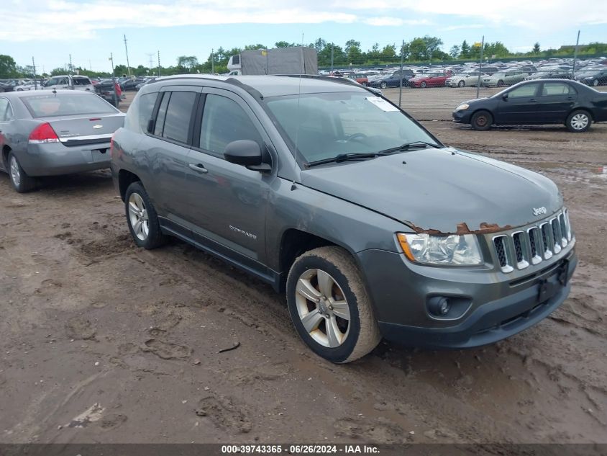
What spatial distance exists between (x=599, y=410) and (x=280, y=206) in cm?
234

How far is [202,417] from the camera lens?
300cm

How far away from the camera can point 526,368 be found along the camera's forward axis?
3437mm

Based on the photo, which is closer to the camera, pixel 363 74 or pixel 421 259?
pixel 421 259

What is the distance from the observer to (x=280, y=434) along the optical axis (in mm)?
2871

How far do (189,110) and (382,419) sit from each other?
315cm

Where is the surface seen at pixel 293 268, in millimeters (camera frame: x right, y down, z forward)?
(-73, 283, 3604)

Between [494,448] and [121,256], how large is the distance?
4314 millimetres

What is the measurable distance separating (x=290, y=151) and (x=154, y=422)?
6.50 feet

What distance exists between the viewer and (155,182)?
5.05m

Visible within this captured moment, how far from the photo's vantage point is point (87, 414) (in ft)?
10.0

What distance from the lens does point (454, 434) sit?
286cm

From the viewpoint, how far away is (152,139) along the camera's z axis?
511 centimetres

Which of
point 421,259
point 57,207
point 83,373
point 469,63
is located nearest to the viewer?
point 421,259

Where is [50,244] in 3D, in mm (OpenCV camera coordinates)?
(-3015, 197, 6111)

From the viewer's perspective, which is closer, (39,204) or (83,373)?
(83,373)

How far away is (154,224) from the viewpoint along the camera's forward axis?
17.7 feet

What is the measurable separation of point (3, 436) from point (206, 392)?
1145mm

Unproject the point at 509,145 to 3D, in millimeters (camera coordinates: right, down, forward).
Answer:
(4880, -1942, 12130)

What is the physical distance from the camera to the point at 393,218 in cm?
299

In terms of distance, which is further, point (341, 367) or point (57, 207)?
point (57, 207)

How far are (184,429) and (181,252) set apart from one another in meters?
3.00

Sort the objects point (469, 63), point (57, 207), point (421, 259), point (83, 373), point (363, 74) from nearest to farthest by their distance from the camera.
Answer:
point (421, 259), point (83, 373), point (57, 207), point (363, 74), point (469, 63)
